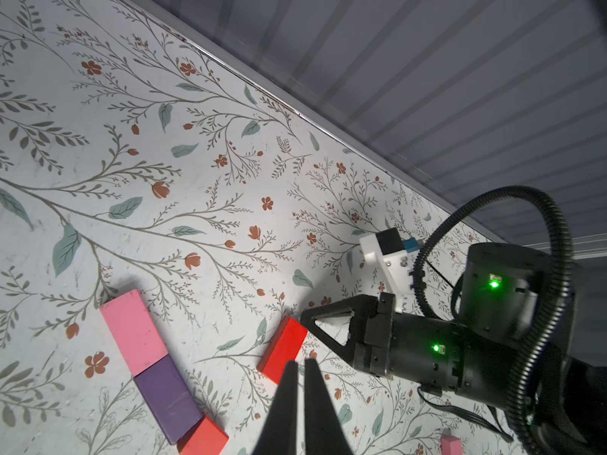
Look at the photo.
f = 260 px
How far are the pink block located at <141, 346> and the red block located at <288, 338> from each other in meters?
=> Around 0.14 m.
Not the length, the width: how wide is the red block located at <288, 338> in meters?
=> Somewhere near 0.03 m.
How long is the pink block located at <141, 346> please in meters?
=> I make the pink block located at <141, 346> about 0.06 m.
